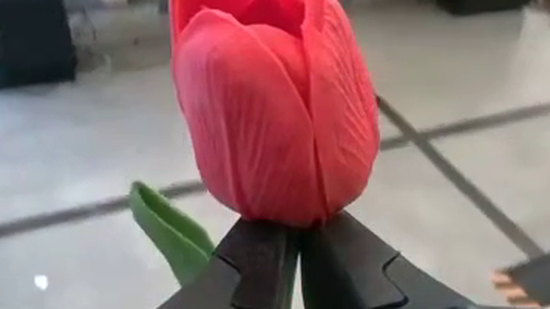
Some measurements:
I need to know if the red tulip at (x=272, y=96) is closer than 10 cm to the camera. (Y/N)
Y
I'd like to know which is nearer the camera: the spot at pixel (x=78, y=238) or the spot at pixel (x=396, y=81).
I'd say the spot at pixel (x=78, y=238).
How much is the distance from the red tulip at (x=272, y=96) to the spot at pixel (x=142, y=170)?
Roughly 208 cm.
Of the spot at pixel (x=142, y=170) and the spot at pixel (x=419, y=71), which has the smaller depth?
The spot at pixel (x=142, y=170), I think.
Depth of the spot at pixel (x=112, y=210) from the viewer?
It's roughly 189 cm from the lens.
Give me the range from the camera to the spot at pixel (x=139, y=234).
Its depth is about 180 cm.
